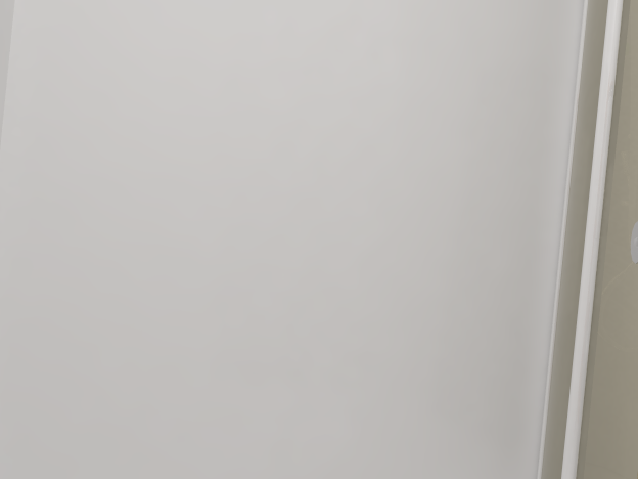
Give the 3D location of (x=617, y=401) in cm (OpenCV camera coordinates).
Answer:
(77, 42, 233)

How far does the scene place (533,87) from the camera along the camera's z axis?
109 inches

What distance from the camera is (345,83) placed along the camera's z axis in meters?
2.73

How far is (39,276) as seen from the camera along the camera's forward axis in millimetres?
2697

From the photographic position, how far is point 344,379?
2.78 metres

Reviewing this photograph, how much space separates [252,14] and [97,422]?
1.29 m

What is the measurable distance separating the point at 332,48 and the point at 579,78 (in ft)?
2.49

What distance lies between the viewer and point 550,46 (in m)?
2.77

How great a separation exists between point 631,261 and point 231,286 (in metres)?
1.15

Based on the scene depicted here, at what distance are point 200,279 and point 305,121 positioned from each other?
57 cm

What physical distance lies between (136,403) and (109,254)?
448 millimetres

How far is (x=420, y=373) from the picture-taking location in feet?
9.18

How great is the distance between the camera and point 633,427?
2280mm

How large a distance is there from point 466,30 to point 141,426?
154 cm

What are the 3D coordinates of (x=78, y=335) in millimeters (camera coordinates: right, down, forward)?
(-702, 278, 2715)

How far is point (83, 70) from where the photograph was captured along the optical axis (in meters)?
2.67

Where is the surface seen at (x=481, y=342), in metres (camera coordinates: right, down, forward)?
(0.50, 0.32, 2.81)

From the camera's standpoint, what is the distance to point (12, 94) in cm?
266
